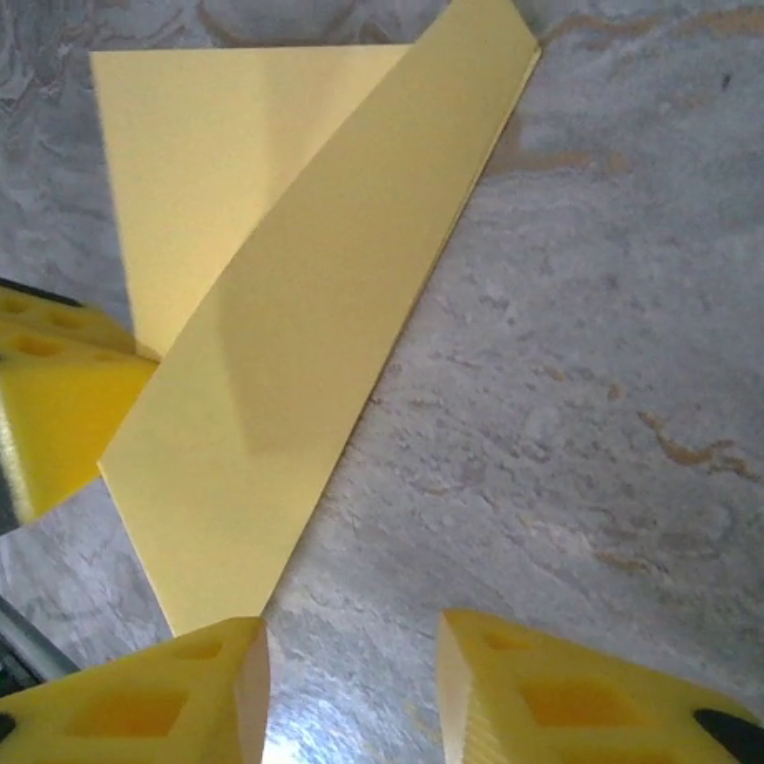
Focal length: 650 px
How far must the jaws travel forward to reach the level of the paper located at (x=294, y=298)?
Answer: 5 cm
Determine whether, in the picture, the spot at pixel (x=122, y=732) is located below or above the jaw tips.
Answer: below
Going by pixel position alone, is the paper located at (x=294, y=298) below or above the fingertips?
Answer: above
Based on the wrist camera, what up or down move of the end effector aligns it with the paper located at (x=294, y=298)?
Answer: 4 cm up
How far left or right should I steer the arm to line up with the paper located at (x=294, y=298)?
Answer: 1 cm left
